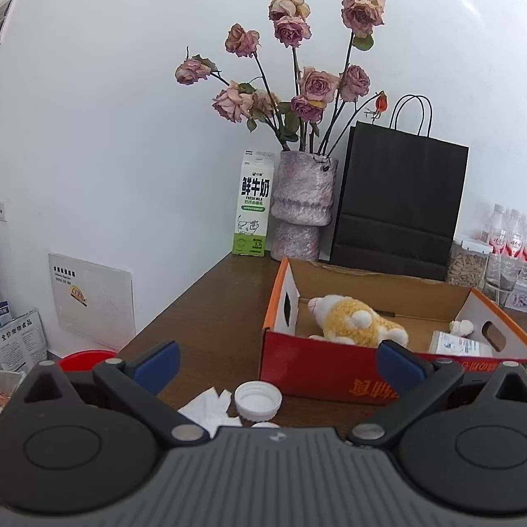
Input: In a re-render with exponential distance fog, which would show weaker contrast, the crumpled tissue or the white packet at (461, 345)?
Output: the white packet
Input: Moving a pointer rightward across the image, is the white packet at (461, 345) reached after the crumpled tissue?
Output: yes
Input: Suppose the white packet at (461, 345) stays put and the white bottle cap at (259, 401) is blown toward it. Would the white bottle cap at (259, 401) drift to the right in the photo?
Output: yes
